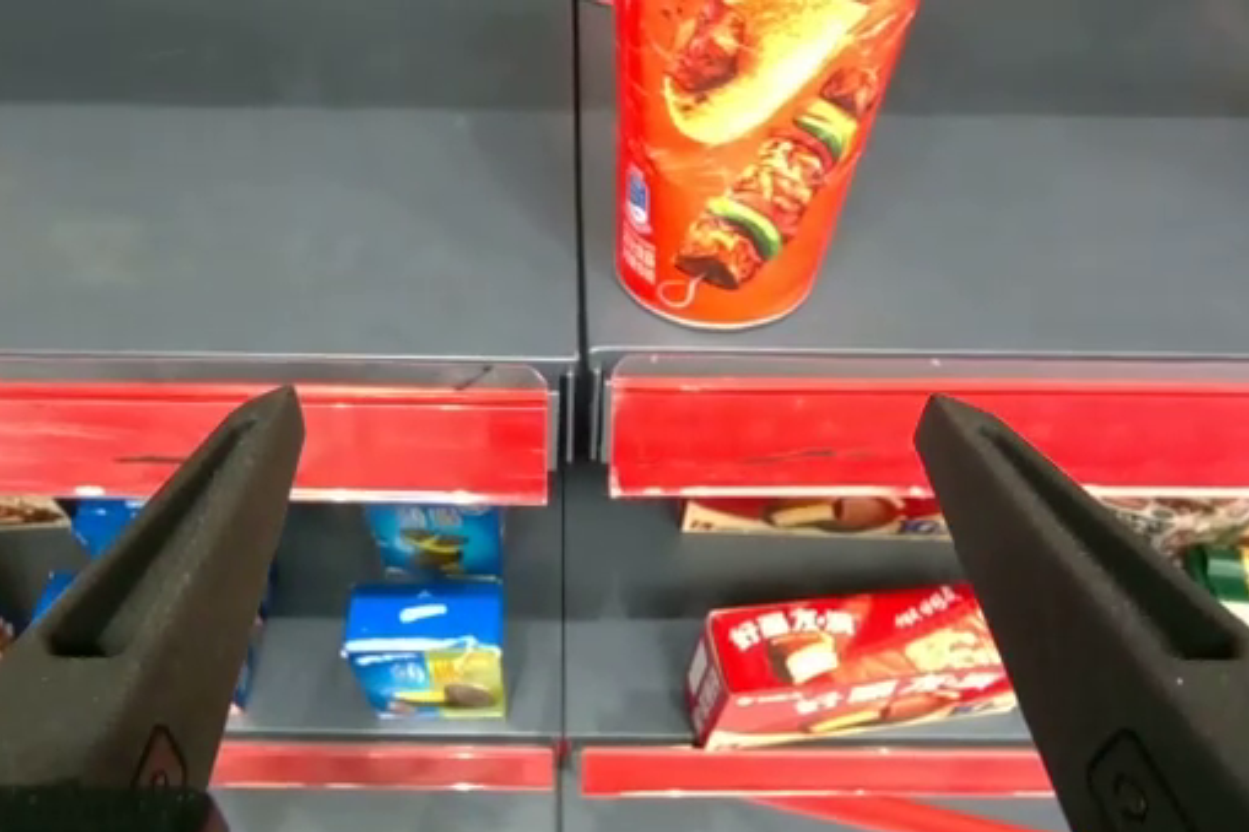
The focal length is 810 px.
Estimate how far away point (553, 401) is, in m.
0.240
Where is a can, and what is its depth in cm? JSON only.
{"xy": [749, 74], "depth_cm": 18.6}
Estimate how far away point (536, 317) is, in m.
0.249
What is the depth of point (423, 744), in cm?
54.5
